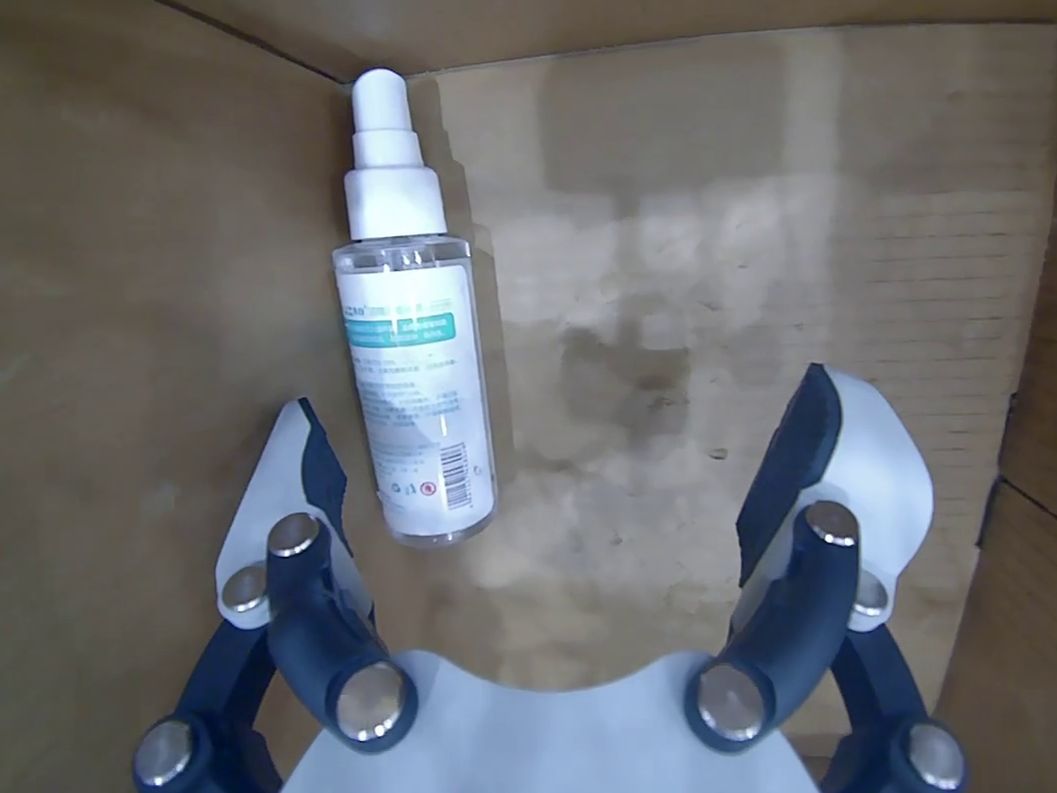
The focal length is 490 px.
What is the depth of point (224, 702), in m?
0.07
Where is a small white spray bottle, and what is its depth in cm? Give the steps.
Position in the image: (403, 278)
Opposite edges: (368, 71), (452, 543)
Size in pixels = sqrt((452 - 368)**2 + (543 - 71)**2) = 479 px
Actual size ~ 15.0 cm
Distance = focal length * actual size / size in pixels = 490 * 15.0 / 479 = 15.3 cm
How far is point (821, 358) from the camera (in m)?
0.16
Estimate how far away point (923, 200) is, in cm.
14.7
